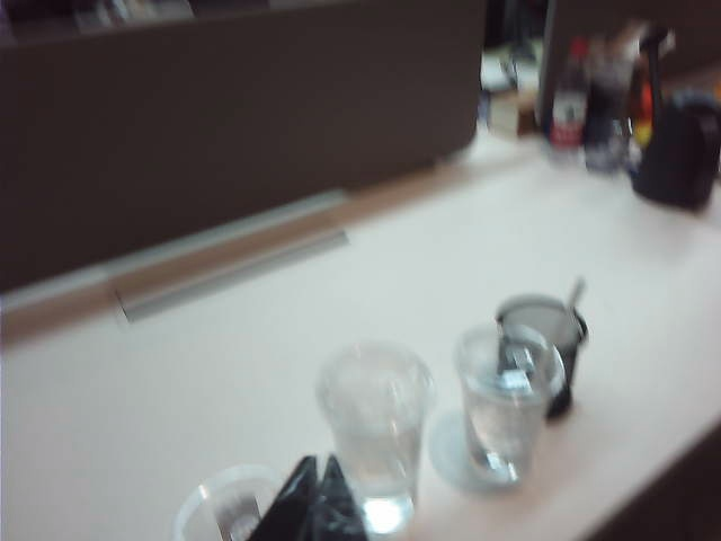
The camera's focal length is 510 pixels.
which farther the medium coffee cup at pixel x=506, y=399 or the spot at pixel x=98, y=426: the spot at pixel x=98, y=426
